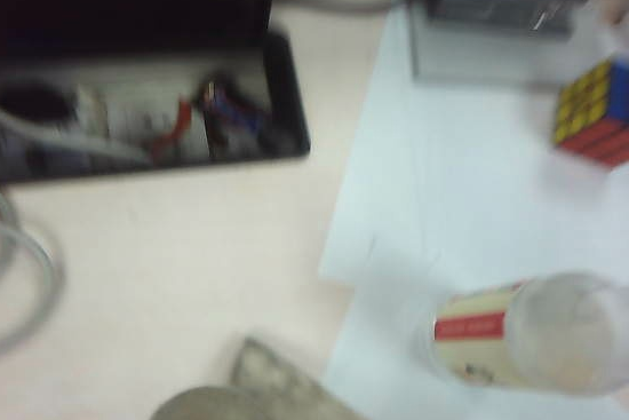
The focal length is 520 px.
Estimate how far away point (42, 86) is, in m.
0.39
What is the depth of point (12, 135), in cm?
36.5
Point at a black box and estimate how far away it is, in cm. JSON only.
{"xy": [167, 64], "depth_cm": 40.5}
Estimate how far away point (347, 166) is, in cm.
40.0
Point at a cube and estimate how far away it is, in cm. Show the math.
Position in the image: (591, 116)
Endpoints: (591, 71), (591, 158)
Span in pixels = 158 - 71 = 87 px
Physical span ≈ 6.8 cm
Distance from the camera = focal length × physical span / span in pixels = 520 × 6.8 / 87 = 40.6 cm
